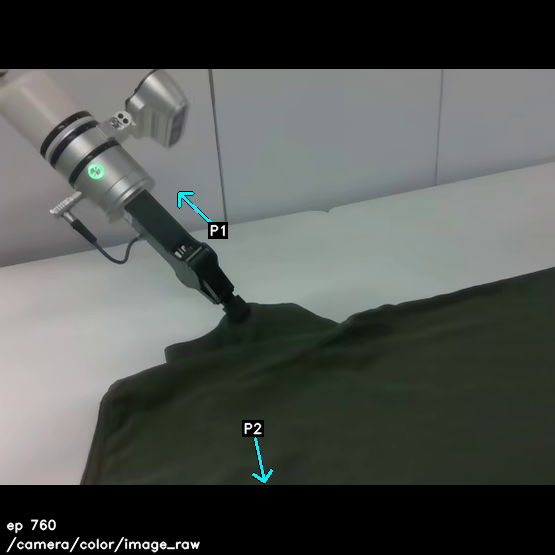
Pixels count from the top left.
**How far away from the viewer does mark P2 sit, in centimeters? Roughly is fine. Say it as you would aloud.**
Thirty-eight centimetres.

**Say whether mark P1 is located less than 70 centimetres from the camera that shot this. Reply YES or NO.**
NO.

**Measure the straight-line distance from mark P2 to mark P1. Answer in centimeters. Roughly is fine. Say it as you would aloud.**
Fifty-five centimetres.

